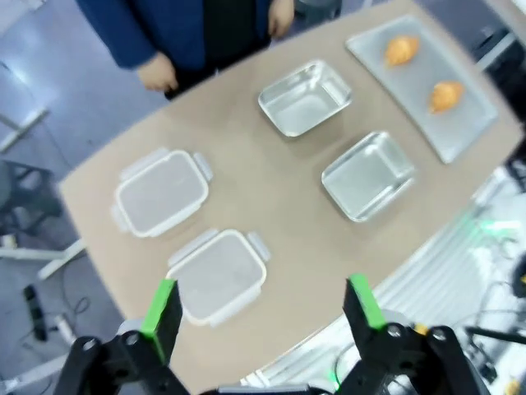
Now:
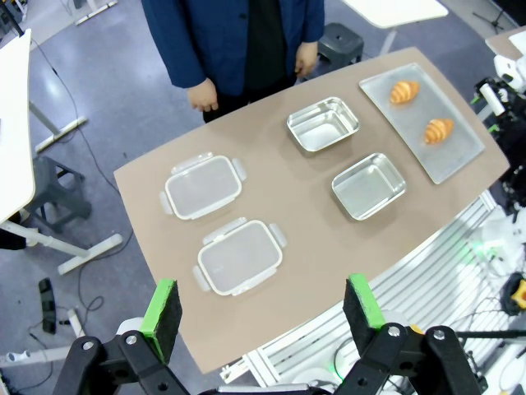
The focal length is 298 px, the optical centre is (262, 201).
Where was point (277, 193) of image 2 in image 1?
[253, 193]
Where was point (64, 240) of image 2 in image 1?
[39, 245]
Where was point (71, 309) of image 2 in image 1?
[59, 314]
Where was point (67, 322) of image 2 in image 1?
[57, 328]
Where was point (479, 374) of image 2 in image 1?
[489, 364]
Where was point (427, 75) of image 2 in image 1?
[426, 29]
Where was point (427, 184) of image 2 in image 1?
[436, 164]
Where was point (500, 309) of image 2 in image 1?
[509, 294]
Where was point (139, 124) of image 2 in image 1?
[102, 106]
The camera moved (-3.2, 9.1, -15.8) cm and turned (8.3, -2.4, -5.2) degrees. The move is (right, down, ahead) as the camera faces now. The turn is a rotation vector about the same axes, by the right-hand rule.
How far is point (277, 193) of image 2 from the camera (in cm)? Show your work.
In image 1: (253, 193)
Lens distortion: small
With the camera's turn undone = (253, 193) rotated by (-8.3, 2.4, 5.2) degrees = (264, 236)
Disparity in y = 236 - 193 = 43 px
Pixels from centre = 236 - 201 = 35 px
Depth = (focal length * move down - pixels from centre * move ahead) / disparity = (298 * 9.1 - 35 * (-15.8)) / 43 = (2711.8 - (-553)) / 43 = 3264.8 / 43 = 75.9 cm
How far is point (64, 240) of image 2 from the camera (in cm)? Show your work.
In image 1: (39, 245)
Lens distortion: too large to triangulate
Depth by eye ≈ 162.5 cm
